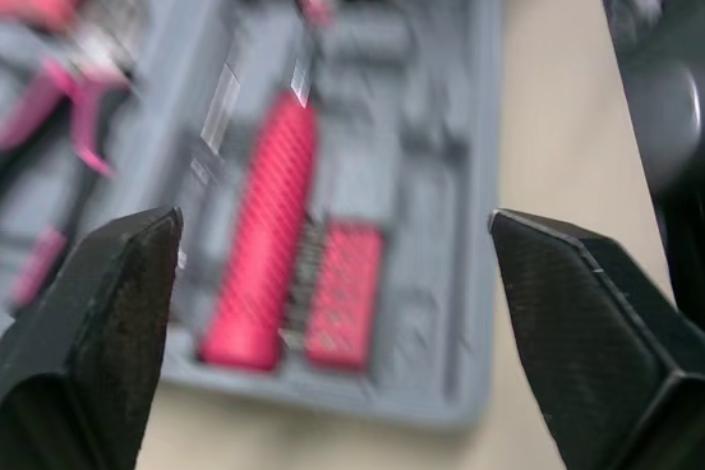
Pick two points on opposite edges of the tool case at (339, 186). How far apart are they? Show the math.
Physical size ≈ 13.5 cm
Endpoints: (110, 182), (495, 189)
Size in the image = sqrt((495 - 110)^2 + (189 - 182)^2) = 385 px
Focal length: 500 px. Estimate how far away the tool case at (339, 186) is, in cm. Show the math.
Distance from the camera = focal length * physical size / size in the image = 500 * 13.5 / 385 = 17.5 cm
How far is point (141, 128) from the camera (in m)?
0.182
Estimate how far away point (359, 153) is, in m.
0.187
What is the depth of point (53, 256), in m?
0.177
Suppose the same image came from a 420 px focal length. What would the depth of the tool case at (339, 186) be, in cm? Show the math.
Distance from the camera = focal length * physical size / size in the image = 420 * 13.5 / 385 = 14.7 cm
